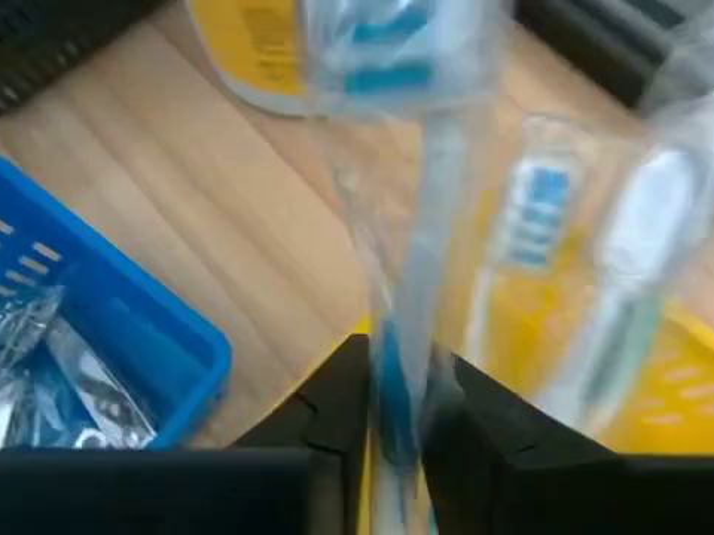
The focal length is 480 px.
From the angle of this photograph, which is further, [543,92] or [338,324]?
[543,92]

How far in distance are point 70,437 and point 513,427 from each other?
0.574ft

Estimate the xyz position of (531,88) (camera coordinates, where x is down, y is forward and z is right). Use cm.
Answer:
(-8.3, 22.5, 8.1)

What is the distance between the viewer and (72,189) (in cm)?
21.6

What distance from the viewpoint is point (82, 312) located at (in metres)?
0.191

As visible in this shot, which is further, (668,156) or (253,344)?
(253,344)

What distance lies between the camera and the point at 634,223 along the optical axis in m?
0.115

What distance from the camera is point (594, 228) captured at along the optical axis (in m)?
0.123

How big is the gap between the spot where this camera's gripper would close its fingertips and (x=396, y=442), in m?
0.021

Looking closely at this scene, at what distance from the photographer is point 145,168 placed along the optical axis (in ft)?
0.717

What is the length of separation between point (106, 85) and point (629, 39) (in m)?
0.243

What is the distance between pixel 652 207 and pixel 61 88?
0.257 meters

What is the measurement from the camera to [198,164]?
218mm

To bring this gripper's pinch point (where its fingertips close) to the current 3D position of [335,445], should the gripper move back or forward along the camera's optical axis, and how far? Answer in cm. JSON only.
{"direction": "back", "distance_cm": 4.9}

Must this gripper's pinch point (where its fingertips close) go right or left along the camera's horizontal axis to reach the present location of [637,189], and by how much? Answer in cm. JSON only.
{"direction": "right", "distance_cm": 5.7}

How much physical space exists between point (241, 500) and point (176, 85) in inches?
9.35

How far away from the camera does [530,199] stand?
0.131 m

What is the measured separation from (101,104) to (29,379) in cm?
13.1

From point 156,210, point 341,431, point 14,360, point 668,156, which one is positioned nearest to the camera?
point 341,431

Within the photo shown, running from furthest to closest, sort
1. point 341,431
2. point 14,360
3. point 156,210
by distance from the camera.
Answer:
point 156,210 > point 14,360 > point 341,431

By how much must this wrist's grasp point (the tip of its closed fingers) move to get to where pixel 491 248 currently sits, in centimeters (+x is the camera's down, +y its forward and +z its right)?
(-2.4, 2.7, 2.9)

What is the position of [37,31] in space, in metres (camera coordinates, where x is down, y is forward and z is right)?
(-0.101, 0.204, -0.137)

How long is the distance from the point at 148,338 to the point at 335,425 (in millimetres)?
149

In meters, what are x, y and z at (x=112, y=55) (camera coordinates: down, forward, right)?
(-0.106, 0.239, -0.122)

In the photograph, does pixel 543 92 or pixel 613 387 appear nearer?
pixel 613 387

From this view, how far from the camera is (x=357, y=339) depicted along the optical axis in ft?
0.331

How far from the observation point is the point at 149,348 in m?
0.189
